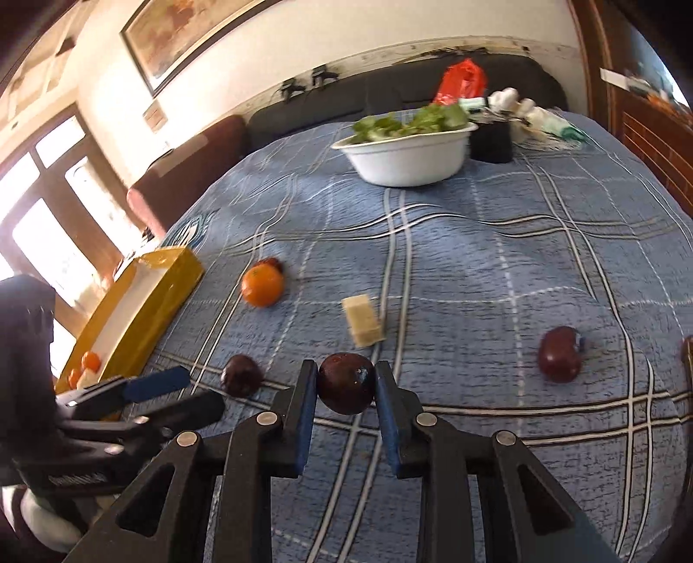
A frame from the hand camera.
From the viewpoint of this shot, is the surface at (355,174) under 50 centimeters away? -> Yes
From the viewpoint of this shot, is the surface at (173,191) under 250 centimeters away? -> Yes
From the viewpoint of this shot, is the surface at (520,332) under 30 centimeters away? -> Yes
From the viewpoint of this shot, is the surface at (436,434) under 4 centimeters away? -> No
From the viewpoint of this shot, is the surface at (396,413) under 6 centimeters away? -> No
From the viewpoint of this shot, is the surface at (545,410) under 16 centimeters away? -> Yes
